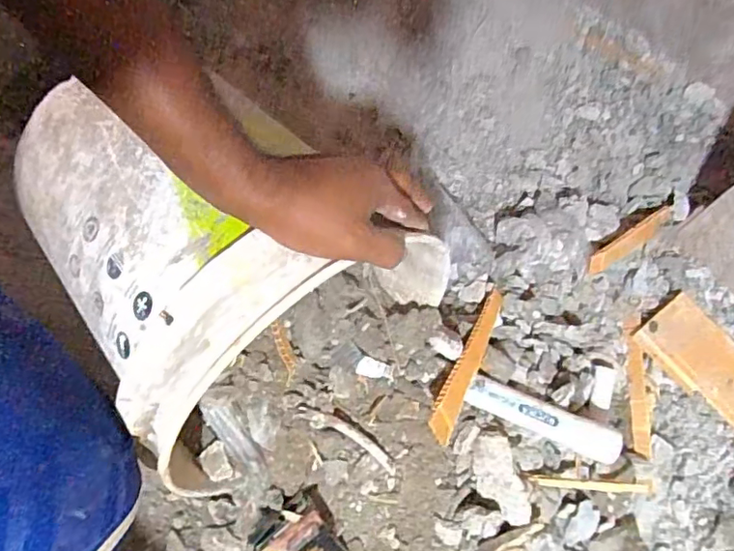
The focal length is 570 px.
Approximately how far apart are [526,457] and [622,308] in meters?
0.24

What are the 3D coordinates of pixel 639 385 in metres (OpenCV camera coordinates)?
(0.317, 0.128, 0.672)

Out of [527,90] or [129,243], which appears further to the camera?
[527,90]

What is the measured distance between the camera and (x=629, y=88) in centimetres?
87.7

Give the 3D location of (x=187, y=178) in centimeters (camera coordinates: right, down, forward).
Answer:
(-11.3, -6.1, 36.0)

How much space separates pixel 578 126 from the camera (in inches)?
32.47

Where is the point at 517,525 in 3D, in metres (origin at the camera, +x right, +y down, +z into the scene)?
(0.145, 0.242, 0.558)

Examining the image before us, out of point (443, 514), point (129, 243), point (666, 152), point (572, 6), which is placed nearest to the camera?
point (129, 243)

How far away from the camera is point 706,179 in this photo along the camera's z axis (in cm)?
80.3

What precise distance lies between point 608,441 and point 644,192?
37.4cm

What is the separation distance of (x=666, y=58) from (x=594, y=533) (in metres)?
0.70

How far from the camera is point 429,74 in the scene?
0.85m

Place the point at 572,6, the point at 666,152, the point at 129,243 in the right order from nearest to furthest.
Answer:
the point at 129,243 → the point at 666,152 → the point at 572,6

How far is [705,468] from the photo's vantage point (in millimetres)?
655

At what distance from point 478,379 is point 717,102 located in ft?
1.97

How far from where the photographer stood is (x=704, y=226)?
2.413 feet

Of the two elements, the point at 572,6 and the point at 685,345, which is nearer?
the point at 685,345

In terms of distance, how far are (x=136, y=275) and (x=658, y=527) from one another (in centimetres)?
59.1

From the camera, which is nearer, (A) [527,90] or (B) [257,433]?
(B) [257,433]

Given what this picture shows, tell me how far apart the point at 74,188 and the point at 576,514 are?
22.63 inches

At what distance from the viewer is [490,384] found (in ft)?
1.95

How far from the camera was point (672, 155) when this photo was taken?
2.705ft

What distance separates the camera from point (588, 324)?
0.70 meters
